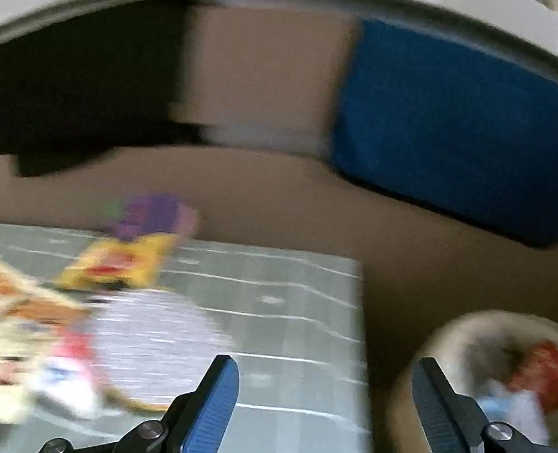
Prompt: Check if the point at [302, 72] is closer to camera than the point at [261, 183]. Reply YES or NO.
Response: YES

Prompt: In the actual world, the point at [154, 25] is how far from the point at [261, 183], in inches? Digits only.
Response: 8.6

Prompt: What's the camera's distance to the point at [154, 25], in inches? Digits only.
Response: 11.9

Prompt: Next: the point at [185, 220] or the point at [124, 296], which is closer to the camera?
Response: point at [124, 296]

